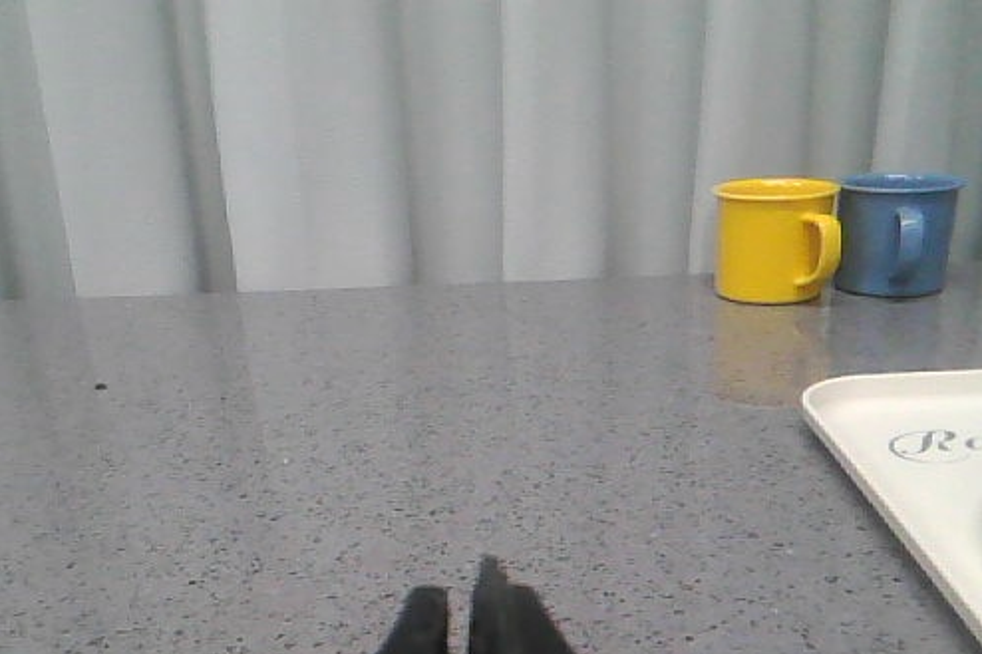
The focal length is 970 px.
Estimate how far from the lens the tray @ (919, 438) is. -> The tray @ (919, 438) is at a depth of 39.8 cm.
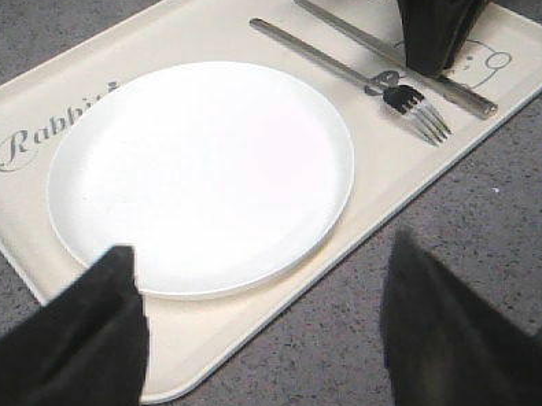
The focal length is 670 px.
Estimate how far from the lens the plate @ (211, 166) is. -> The plate @ (211, 166) is at a depth of 41.9 cm.
